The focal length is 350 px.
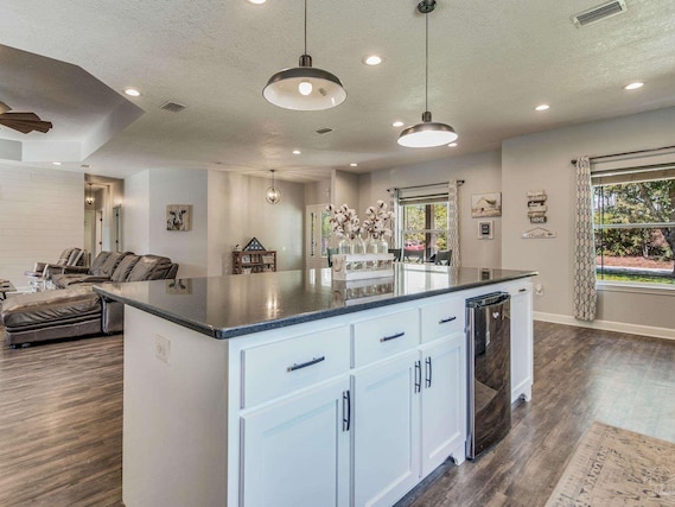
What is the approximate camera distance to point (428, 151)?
20.8 feet

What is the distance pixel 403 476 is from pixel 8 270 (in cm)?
954

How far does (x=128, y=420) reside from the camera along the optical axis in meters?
1.52

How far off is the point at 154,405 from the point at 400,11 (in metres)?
2.74

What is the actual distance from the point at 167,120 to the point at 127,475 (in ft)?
13.7

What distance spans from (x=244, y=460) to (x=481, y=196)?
20.9 ft

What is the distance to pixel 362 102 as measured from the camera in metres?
4.01

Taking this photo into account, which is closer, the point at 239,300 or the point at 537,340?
the point at 239,300

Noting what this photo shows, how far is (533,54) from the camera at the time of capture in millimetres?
3023

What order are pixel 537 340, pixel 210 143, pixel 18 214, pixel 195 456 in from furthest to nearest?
pixel 18 214
pixel 210 143
pixel 537 340
pixel 195 456

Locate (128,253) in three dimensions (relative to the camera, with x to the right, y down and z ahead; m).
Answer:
(-4.09, 0.00, 6.78)

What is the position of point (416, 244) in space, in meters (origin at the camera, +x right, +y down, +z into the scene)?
(1.71, -0.21, 7.60)

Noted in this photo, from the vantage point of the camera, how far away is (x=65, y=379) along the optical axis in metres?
2.97

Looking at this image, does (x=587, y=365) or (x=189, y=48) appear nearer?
(x=189, y=48)

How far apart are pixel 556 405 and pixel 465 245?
4.36 m

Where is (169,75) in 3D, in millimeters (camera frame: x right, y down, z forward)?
(-1598, -1686, 3287)

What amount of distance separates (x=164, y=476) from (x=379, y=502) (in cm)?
84

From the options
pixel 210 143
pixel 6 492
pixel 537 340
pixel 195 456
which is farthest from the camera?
pixel 210 143

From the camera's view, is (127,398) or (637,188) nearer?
(127,398)

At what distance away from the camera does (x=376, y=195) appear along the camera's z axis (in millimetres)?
7995

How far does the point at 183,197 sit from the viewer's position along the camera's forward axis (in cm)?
767

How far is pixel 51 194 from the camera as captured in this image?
314 inches

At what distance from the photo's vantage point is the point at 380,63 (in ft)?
10.3
